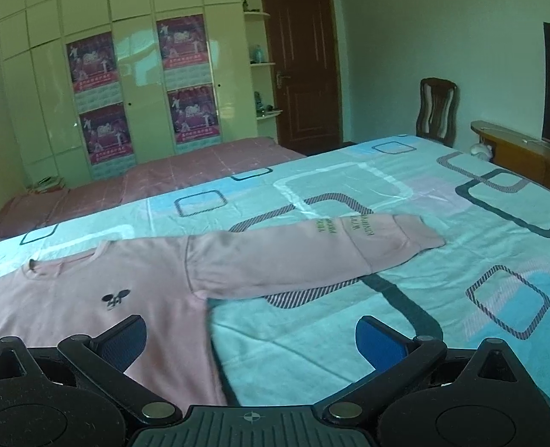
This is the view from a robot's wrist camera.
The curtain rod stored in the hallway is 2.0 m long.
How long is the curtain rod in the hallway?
The curtain rod is 2.0 m long.
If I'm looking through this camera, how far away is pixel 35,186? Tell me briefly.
That's 2.0 m.
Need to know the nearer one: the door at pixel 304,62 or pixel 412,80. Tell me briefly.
Pixel 412,80, I think.
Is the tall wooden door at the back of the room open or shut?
The wooden door looks shut.
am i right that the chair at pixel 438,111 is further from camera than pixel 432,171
yes
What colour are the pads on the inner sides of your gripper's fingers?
Blue
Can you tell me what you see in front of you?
I see a long-sleeved top lying on a patterned sheet, with a cupboard, a door and a chair further back in the room.
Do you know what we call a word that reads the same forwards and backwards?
A word that reads the same both ways is called a palindrome.
